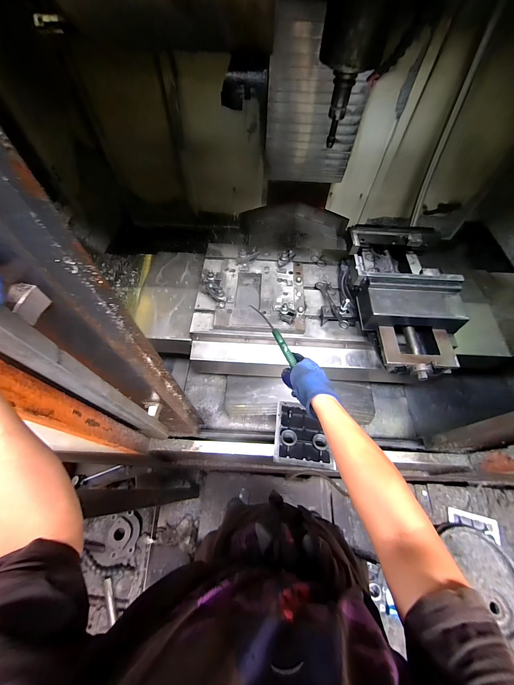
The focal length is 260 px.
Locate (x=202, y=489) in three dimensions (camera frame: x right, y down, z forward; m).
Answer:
(-0.280, 0.754, 1.309)

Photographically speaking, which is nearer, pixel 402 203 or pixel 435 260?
pixel 402 203

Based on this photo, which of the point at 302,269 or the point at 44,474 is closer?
the point at 44,474

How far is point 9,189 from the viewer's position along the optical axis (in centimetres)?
20.9

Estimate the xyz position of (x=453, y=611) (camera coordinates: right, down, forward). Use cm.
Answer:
(16.6, 22.7, 21.6)

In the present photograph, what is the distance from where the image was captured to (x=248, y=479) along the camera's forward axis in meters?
1.24

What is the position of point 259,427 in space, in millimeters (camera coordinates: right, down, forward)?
(11, 383, 1146)

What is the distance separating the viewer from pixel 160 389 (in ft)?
1.78

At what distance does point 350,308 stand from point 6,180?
0.90 meters

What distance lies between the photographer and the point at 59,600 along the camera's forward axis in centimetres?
20.4

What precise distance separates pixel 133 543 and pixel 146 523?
0.183 feet

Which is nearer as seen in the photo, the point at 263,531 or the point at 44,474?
the point at 44,474

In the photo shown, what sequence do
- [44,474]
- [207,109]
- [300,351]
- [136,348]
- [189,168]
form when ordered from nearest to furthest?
1. [44,474]
2. [136,348]
3. [300,351]
4. [207,109]
5. [189,168]

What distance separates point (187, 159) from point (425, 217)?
1497 mm

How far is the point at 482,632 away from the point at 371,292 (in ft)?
2.41

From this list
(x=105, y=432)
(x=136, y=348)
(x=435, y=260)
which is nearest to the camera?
(x=136, y=348)

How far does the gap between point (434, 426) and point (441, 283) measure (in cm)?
68.0

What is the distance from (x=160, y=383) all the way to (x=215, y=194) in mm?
1371

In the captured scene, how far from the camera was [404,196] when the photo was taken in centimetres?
143.0

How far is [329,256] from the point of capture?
3.612 feet

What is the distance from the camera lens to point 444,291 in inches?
31.59

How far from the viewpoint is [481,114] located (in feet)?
4.29

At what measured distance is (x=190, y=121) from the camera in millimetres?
1228
